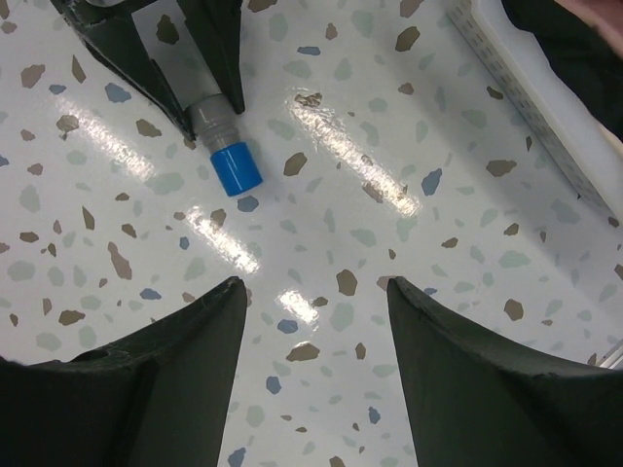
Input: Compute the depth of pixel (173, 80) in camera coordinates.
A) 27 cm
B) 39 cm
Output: A) 27 cm
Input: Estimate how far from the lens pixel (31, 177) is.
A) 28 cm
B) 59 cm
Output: A) 28 cm
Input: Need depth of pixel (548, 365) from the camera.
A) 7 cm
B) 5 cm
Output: A) 7 cm
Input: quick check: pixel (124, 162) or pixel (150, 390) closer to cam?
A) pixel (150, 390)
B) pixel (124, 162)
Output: A) pixel (150, 390)
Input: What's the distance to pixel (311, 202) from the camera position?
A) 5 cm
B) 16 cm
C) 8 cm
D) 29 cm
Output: D) 29 cm
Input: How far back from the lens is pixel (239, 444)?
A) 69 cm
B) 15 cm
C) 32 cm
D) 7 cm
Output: C) 32 cm
